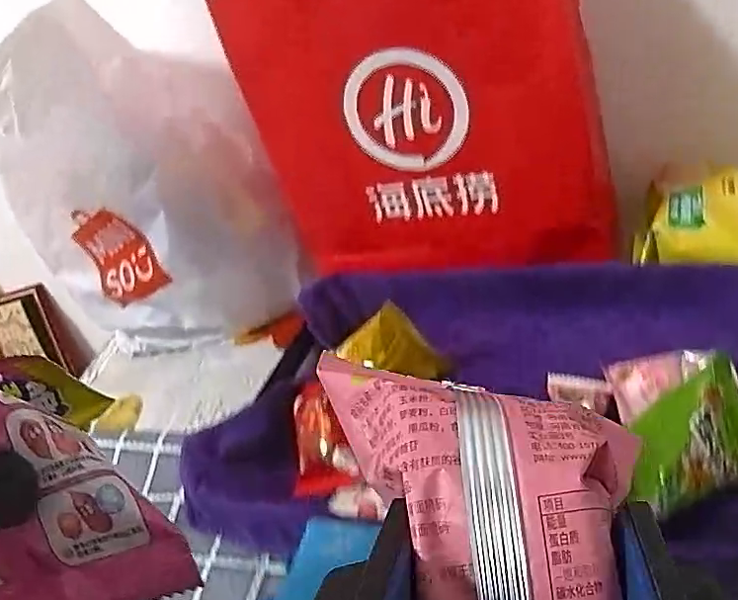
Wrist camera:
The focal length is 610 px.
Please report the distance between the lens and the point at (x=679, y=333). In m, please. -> ~0.338 metres.
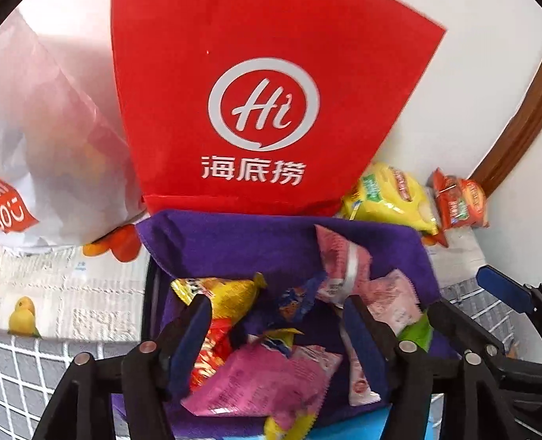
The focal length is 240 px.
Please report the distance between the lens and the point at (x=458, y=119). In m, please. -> ~0.326 metres.
